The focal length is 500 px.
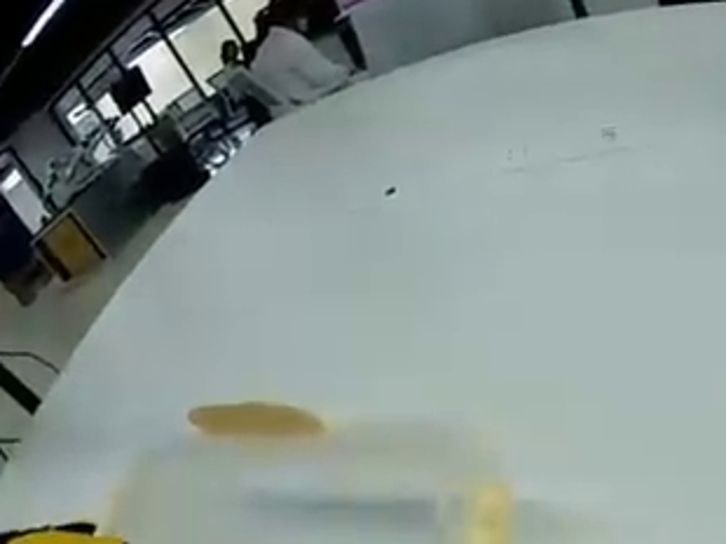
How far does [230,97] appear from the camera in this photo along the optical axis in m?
4.75

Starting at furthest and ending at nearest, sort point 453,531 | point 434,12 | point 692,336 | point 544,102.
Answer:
point 434,12 > point 544,102 > point 692,336 > point 453,531

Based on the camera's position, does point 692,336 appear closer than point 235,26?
Yes

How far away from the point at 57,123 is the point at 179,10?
207.5cm

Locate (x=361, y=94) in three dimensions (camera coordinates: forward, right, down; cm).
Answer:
(93.5, -0.6, -35.3)

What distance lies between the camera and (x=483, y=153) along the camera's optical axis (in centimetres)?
45.7

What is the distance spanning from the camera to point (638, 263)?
0.829 ft

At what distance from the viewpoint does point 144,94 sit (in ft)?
13.08

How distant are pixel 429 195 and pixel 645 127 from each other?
0.676 feet

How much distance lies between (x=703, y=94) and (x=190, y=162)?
466.3 cm

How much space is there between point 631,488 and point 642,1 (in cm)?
262.2

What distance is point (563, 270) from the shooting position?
0.911 ft

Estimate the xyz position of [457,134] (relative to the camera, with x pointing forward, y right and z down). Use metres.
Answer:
(0.523, 0.101, -0.154)

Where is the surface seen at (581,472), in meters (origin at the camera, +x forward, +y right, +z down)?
(0.175, 0.090, 0.080)

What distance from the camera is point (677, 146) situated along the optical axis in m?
0.33

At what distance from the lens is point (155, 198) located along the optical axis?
468.6 cm

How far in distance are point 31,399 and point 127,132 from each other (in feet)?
15.72

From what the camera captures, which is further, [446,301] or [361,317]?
[361,317]

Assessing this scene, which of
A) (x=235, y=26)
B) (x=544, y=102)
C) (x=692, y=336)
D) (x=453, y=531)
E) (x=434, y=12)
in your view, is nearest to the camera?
(x=453, y=531)

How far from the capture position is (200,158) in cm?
476.8

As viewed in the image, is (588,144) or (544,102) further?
(544,102)

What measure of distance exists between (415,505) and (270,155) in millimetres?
768

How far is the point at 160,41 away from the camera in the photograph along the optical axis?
484.6cm
